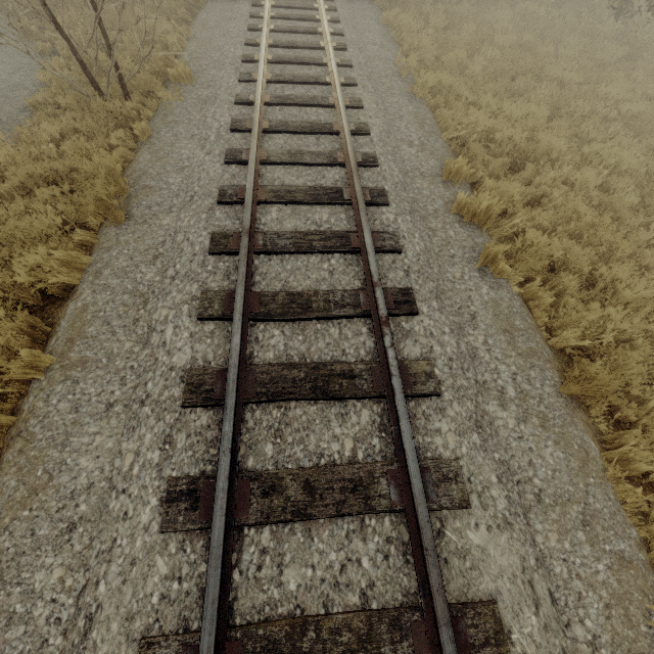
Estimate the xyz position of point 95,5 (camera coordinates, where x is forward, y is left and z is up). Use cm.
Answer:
(550, 389, 541)

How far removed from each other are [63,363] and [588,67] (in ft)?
47.1

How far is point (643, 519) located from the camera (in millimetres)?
3322

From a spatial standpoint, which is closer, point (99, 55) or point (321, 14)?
point (99, 55)

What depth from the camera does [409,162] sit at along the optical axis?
5.83m

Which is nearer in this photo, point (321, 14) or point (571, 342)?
point (571, 342)

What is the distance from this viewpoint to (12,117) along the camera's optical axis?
22.6ft

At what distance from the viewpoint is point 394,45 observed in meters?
9.12

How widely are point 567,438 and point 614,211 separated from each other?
5000mm

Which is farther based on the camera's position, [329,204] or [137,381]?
[329,204]

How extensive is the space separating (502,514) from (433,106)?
27.9 feet

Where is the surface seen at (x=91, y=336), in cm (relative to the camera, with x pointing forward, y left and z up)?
(360, 259, -11)

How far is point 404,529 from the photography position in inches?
105

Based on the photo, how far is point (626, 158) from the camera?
21.0 feet

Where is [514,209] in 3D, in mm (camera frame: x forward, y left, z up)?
(5895, -3380, 2109)

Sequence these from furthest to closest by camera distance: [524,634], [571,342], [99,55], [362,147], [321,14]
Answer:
1. [321,14]
2. [99,55]
3. [362,147]
4. [571,342]
5. [524,634]

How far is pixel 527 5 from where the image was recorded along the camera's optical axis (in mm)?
12102

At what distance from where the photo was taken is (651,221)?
19.1 feet

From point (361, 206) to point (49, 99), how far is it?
7.36 m

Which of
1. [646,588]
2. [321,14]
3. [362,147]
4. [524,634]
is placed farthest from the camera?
[321,14]

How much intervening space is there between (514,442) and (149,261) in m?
4.71

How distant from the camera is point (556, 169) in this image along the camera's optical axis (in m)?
6.57

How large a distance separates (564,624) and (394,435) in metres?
1.83
